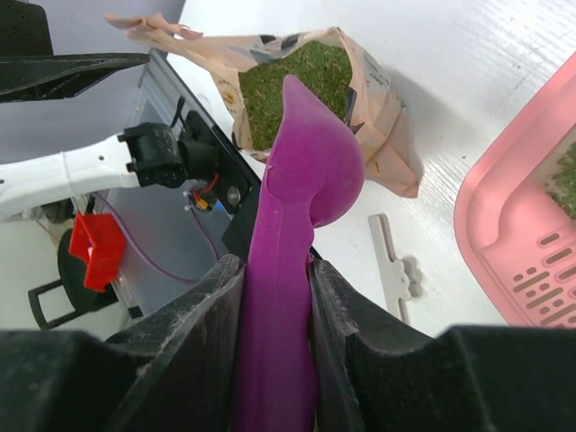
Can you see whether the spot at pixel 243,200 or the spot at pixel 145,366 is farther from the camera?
The spot at pixel 243,200
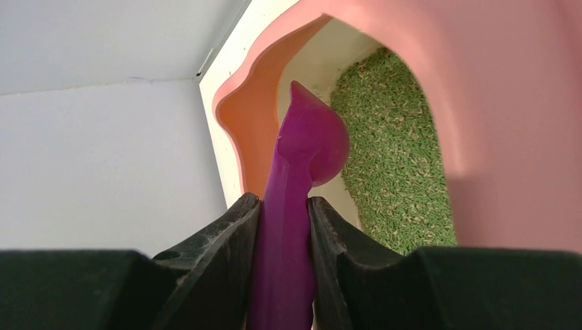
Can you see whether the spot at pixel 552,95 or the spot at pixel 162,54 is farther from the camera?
The spot at pixel 162,54
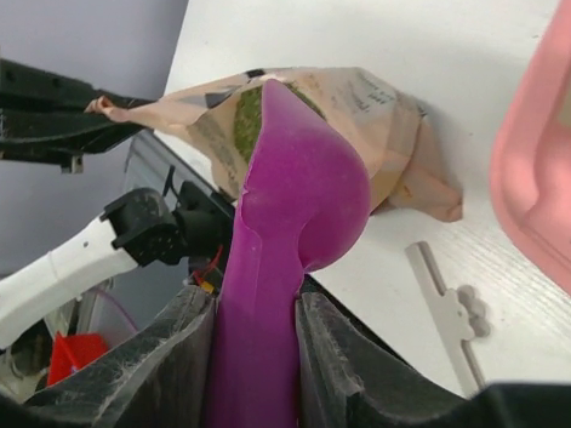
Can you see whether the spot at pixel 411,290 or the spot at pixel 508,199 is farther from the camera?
The spot at pixel 411,290
